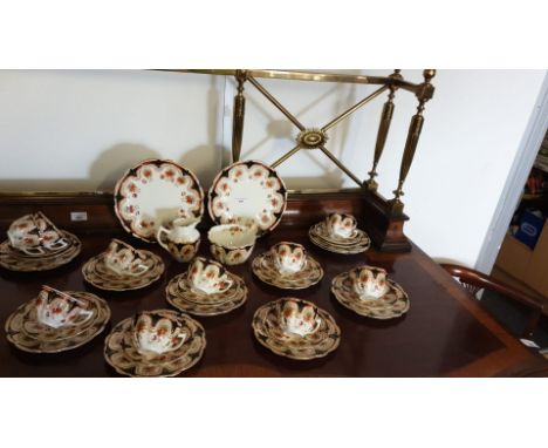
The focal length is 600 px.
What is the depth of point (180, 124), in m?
1.54
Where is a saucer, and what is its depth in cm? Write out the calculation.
Position in the image: (60, 336)
Opposite edges: (7, 336), (109, 318)
Size in the image = √((109 - 7)² + (336 - 318)²) = 104 px
Actual size ≈ 19.7 cm
Distance from the camera = focal length · actual size / size in the image = 600 · 19.7 / 104 = 113.7 cm
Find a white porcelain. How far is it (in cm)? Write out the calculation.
Position in the image: (156, 197)
Opposite edges: (115, 210), (199, 183)
Size in the image = √((199 - 115)² + (210 - 183)²) = 88 px
Actual size ≈ 21.4 cm
Distance from the camera = focal length · actual size / size in the image = 600 · 21.4 / 88 = 145.9 cm
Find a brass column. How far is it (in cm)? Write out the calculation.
Position in the image: (412, 140)
Opposite edges: (394, 214), (430, 69)
Size in the image = √((430 - 394)² + (214 - 69)²) = 149 px
Actual size ≈ 36.4 cm
Distance from the camera = focal length · actual size / size in the image = 600 · 36.4 / 149 = 146.6 cm
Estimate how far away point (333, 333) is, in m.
1.23
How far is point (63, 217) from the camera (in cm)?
144.5
